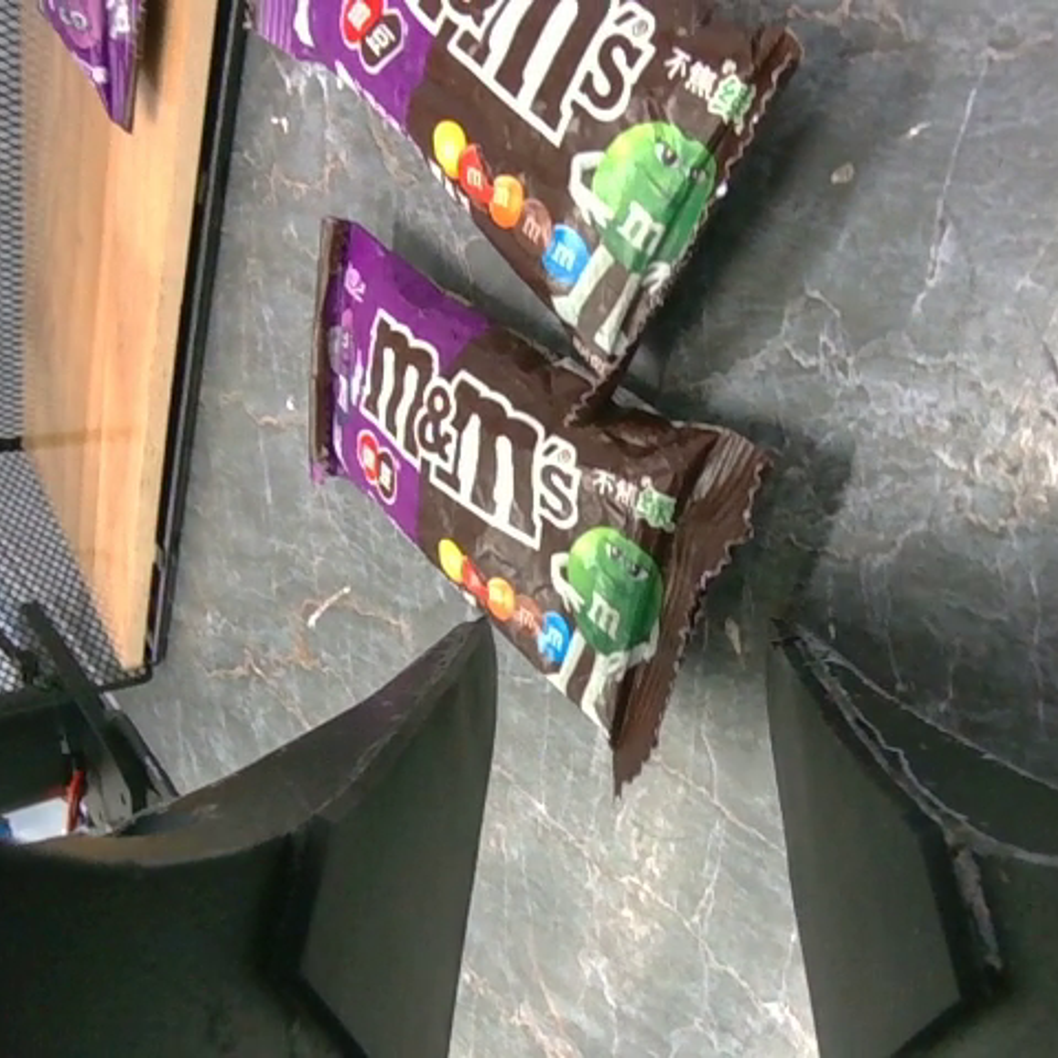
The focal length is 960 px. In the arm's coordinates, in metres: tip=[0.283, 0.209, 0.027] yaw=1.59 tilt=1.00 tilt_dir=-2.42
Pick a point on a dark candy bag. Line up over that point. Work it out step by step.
Dark candy bag: at (576, 519)
Where the gripper would land: (654, 631)
Error right in the picture ~ -0.016 m
Error up in the picture ~ 0.016 m
Picture right, in the arm's axes = (cos(yaw), sin(yaw)) = (cos(1.59), sin(1.59)) = (-0.019, 1.000)
Picture up, in the arm's axes = (-sin(yaw), cos(yaw)) = (-1.000, -0.019)
Move = error right * picture right + error up * picture up = -0.016 * (-0.019, 1.000) + 0.016 * (-1.000, -0.019) = (-0.016, -0.016) m
Goal = tip + move = (0.283, 0.209) + (-0.016, -0.016) = (0.267, 0.193) m
Length of the move = sqrt((-0.016)**2 + (-0.016)**2) = 0.023 m
Lined up to begin with (within 0.02 m)? 0.023 >= 0.02, so no
